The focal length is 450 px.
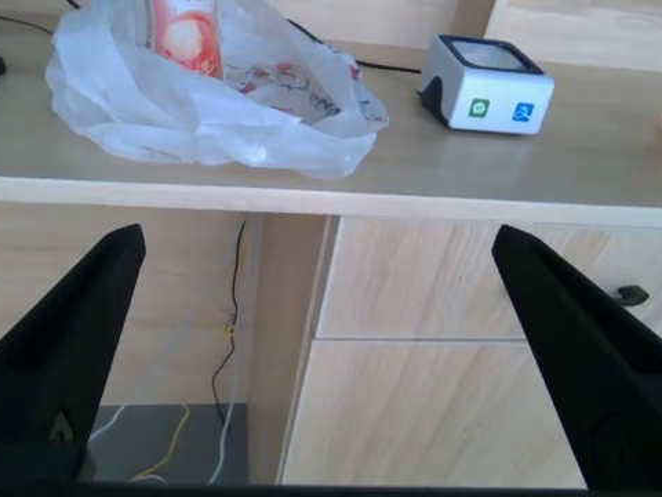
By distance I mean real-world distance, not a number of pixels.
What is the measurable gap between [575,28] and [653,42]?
0.159m

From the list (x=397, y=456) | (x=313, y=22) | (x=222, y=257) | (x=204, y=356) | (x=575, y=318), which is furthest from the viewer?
(x=204, y=356)

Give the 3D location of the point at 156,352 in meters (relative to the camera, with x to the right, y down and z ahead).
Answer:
(-0.421, 0.251, 1.048)

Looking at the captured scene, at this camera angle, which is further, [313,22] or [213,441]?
[213,441]

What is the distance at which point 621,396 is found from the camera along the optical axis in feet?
0.277

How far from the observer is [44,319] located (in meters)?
0.082

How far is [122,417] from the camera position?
43.16 inches

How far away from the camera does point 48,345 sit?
0.079 meters

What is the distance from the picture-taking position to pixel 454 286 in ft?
1.346

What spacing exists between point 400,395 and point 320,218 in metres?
0.248

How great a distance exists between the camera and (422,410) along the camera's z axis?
0.533 metres

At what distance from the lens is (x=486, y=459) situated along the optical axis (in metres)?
0.639

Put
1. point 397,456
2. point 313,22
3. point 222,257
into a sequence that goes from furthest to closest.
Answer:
point 222,257 → point 313,22 → point 397,456

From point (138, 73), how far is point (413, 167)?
219mm

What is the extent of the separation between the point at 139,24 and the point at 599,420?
39.4 centimetres

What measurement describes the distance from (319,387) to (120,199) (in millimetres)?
281

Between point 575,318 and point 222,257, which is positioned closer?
point 575,318

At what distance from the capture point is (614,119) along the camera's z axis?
53.3 cm

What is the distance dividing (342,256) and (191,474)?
0.932m

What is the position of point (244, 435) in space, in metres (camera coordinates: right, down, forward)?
(-0.221, 0.476, 1.126)

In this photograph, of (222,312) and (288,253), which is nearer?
(288,253)

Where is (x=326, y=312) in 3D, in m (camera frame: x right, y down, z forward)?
(-0.006, 0.058, 0.411)

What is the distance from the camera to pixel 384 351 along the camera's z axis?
455 millimetres
